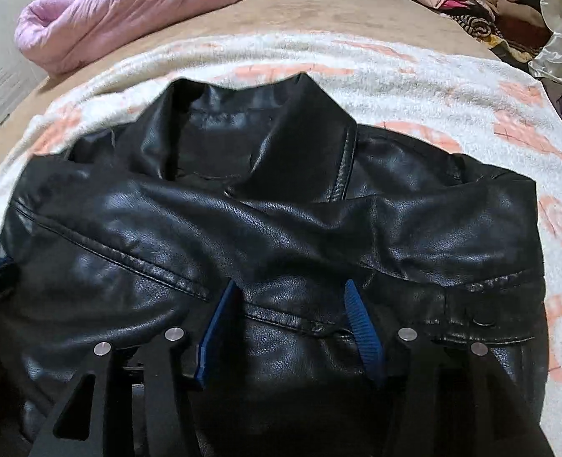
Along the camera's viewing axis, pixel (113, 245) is one hundred fourteen millimetres out.
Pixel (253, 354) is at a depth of ninety-three millimetres.
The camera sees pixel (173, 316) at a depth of one hundred two millimetres.
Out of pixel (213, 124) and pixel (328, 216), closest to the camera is pixel (328, 216).
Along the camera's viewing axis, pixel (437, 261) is one hundred two millimetres out.
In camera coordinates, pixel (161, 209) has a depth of one hundred fourteen millimetres.
